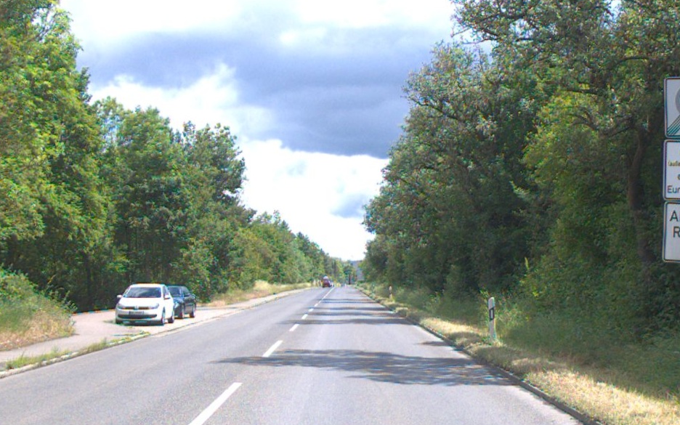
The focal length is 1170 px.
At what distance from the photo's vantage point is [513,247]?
42.1 metres

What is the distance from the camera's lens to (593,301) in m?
29.4

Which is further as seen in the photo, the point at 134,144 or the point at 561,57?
the point at 134,144

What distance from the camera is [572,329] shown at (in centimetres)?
2750

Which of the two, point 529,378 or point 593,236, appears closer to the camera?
point 529,378

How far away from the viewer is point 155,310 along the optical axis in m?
43.2

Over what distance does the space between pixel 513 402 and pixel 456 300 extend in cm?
3723

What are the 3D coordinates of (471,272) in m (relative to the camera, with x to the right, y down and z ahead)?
(6.02, 2.64, 53.65)

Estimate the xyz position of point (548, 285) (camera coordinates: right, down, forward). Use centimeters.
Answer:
(620, 208, 3453)

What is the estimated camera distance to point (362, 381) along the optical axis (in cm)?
1747

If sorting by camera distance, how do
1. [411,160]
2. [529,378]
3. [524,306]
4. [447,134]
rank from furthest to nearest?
[411,160] → [447,134] → [524,306] → [529,378]

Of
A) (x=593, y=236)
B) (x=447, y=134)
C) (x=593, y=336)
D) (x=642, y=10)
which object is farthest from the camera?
(x=447, y=134)

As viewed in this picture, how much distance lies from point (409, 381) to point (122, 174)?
6093 cm

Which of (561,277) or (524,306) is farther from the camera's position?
(524,306)

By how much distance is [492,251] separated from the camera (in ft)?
139

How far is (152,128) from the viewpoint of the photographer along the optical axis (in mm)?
77547

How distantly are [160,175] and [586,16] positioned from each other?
59051 mm

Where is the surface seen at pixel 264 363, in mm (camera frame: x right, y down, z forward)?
(-1371, 2612, 21192)

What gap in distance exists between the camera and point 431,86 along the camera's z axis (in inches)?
1637

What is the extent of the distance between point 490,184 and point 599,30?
21.2 metres

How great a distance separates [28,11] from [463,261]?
26810 millimetres

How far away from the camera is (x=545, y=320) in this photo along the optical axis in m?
29.7

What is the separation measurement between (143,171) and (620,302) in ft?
182
